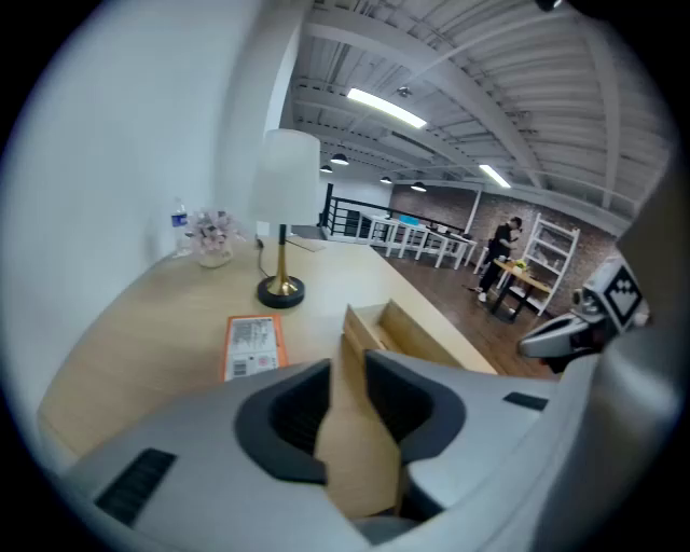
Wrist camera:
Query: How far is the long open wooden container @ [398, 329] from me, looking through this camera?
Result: Approximately 0.339 meters.
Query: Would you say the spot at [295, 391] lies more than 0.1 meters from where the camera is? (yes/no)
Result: No.
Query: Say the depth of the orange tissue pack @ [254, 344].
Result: Approximately 0.197 meters.
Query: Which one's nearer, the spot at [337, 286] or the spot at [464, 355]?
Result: The spot at [464, 355].
